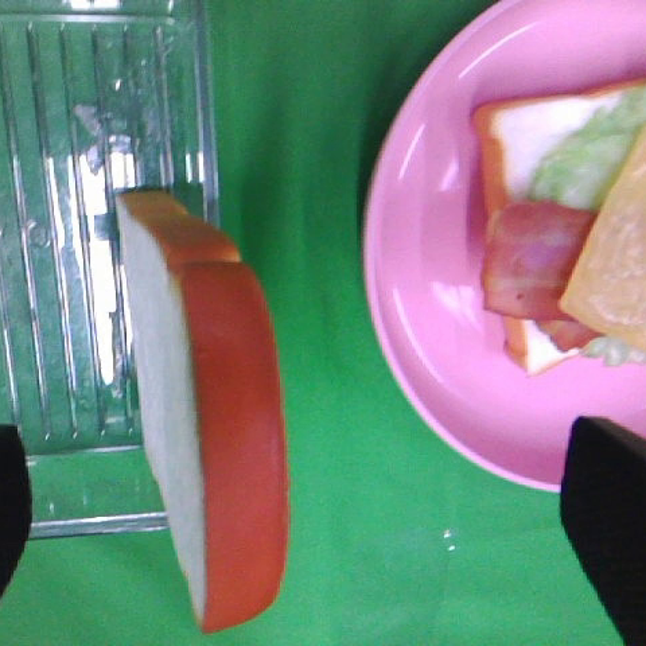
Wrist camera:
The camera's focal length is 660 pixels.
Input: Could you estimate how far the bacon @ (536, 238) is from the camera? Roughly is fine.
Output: 0.25 m.
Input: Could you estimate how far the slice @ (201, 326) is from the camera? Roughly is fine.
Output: 0.14 m.
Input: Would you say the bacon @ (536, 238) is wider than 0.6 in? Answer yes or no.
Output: yes
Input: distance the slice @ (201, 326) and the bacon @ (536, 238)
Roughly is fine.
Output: Somewhere around 0.16 m.
